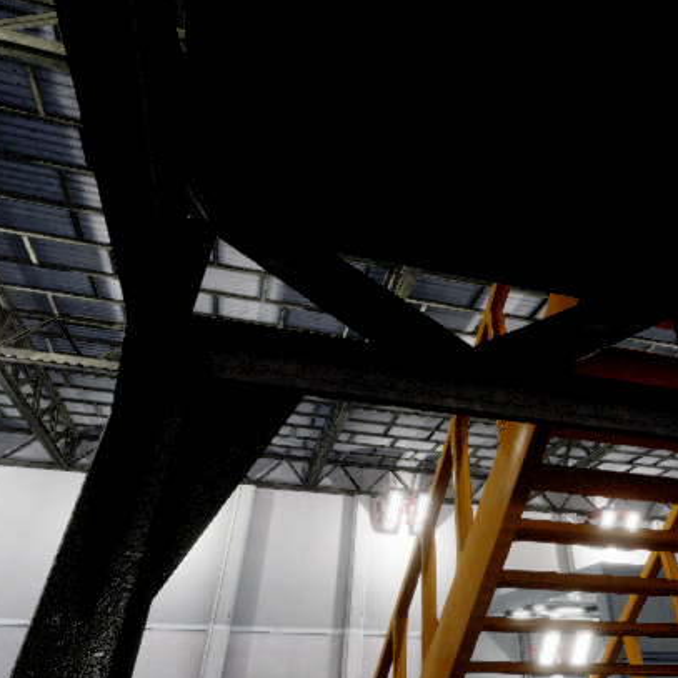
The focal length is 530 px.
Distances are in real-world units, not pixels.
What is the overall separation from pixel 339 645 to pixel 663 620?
1049 cm

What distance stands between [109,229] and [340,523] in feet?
62.3

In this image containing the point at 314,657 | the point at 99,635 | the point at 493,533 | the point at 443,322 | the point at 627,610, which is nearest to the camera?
the point at 99,635

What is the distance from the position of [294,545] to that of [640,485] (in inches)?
667

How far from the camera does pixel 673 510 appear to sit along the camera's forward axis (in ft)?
14.1

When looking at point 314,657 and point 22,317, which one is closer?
point 22,317

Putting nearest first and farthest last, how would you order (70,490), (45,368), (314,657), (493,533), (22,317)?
1. (493,533)
2. (22,317)
3. (45,368)
4. (314,657)
5. (70,490)

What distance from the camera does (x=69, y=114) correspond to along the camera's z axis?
8000 millimetres

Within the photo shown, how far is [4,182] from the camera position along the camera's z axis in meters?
9.38

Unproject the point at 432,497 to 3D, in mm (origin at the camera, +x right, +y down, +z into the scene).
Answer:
(733, 1145, 4074)

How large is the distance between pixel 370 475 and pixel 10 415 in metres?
11.5

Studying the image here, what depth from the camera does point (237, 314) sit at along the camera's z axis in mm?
12242

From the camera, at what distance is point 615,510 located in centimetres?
1939

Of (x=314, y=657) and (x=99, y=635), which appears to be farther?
(x=314, y=657)

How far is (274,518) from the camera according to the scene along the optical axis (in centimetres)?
1885

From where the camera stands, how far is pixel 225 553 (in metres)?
18.0

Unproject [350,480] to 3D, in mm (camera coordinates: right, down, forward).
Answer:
(637, 4861, 19845)

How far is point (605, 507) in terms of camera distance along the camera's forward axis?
19.4m

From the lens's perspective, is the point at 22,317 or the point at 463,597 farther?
the point at 22,317

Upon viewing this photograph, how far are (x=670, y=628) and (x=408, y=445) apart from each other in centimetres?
1520

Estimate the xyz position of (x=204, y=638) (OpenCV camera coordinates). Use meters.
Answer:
(-3.55, 8.29, 17.08)

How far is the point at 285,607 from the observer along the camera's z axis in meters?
17.7

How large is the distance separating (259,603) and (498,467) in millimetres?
16566
